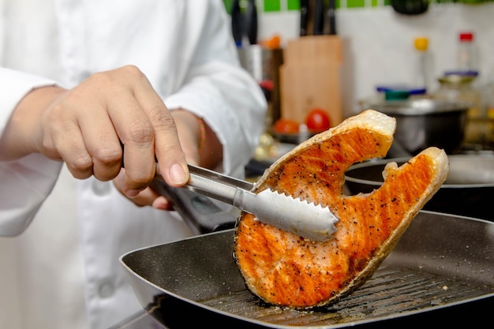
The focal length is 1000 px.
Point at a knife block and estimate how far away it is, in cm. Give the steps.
Position in the image: (312, 77)
Edge pixels: (302, 122), (318, 35)
Size in pixels = √((318 − 302)² + (122 − 35)²) = 88 px
Physical size ≈ 20.9 cm
Distance from the camera = focal length × physical size ÷ size in pixels = 1000 × 20.9 ÷ 88 = 237.5 cm
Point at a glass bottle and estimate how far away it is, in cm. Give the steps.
Position in the image: (422, 63)
Edge pixels: (421, 37), (426, 91)
Size in pixels = √((426 − 421)² + (91 − 37)²) = 54 px
Physical size ≈ 13.0 cm
Distance from the camera = focal length × physical size ÷ size in pixels = 1000 × 13.0 ÷ 54 = 240.7 cm
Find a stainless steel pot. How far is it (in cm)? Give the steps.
Position in the image: (426, 123)
Edge pixels: (365, 106), (464, 130)
Size in pixels = √((464 − 365)² + (130 − 106)²) = 102 px
Physical size ≈ 18.3 cm
Distance from the camera = focal length × physical size ÷ size in pixels = 1000 × 18.3 ÷ 102 = 179.4 cm
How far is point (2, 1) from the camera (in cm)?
135.0
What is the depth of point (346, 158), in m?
1.06
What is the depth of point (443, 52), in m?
2.37
